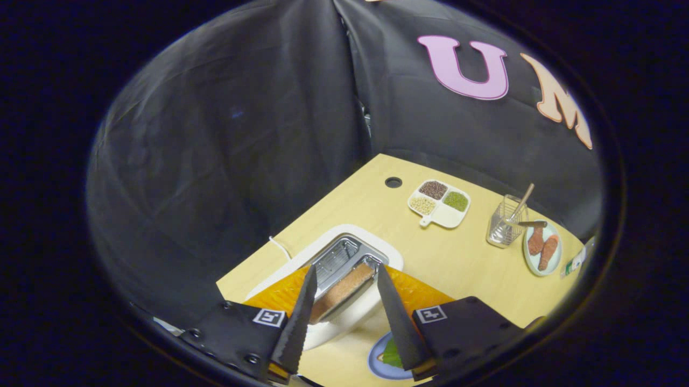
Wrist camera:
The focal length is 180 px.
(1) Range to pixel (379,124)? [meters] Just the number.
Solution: 0.663
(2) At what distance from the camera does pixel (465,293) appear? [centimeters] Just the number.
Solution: 24.9
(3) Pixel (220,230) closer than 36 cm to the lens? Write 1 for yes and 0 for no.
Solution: 0
